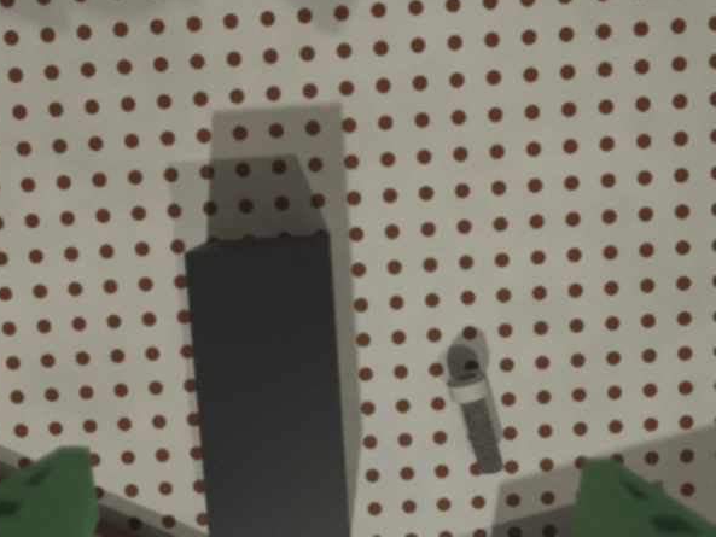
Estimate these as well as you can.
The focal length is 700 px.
Q1. I want to know the distance between the gripper fingertips and the bolt located at 477,418. (in inches) Reply in plain English.
A1. The distance from the fingertips to the bolt located at 477,418 is 4.8 inches.

Q2. How far from the tips of my gripper is the block located at 268,386, in inches? Reply in plain English.
A2. The block located at 268,386 is located 3.6 inches from the end effector's fingertips.

Q3. gap between jaw tips and point 322,27, in inches? Reply in plain English.
A3. The straight-line distance between the gripper tips and point 322,27 is 5.9 inches.

Q4. What lateral offset do the fingertips have to make up to be aligned with point 185,91, in inches? Reply in plain English.
A4. To be in line with point 185,91, the fingertips should slide 1.8 inches to the left.

Q5. How far does the TCP still need to travel forward to reach the level of point 185,91, in inches? Reply in plain English.
A5. The gripper's remaining advance to be level with point 185,91 is 5.3 inches.

